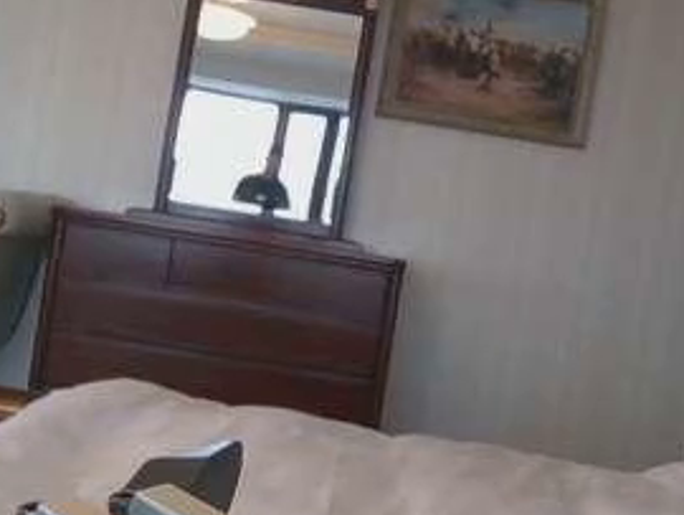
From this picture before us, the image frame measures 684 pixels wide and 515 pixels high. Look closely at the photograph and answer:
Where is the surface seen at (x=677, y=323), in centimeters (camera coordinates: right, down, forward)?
(126.2, 24.7, 368.2)

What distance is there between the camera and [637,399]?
3.692 m

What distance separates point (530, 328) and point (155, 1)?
1825 millimetres

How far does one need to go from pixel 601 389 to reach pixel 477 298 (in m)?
0.580

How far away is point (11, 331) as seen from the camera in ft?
11.315

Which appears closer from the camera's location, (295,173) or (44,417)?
(44,417)

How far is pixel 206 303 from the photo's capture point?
323.8 centimetres

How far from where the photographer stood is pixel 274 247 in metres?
3.234

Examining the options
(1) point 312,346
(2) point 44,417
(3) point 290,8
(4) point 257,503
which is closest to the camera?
(4) point 257,503

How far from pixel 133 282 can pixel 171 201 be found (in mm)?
507

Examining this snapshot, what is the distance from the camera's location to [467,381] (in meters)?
3.705

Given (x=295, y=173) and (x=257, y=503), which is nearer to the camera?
(x=257, y=503)

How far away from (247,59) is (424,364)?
1.288 m

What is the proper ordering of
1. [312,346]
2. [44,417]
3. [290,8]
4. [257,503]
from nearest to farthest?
[257,503] < [44,417] < [312,346] < [290,8]

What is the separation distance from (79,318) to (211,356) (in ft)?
1.429

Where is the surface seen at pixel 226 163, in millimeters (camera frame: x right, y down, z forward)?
(-414, -343, 3671)

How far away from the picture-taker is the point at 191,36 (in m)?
3.630

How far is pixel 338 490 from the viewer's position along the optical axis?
4.274 ft

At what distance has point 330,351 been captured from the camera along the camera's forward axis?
3.225 metres

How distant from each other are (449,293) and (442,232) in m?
0.227

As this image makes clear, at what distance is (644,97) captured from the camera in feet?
12.007

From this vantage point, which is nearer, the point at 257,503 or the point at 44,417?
the point at 257,503

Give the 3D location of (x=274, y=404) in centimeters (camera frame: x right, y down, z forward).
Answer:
(-21.0, 46.7, 322.8)
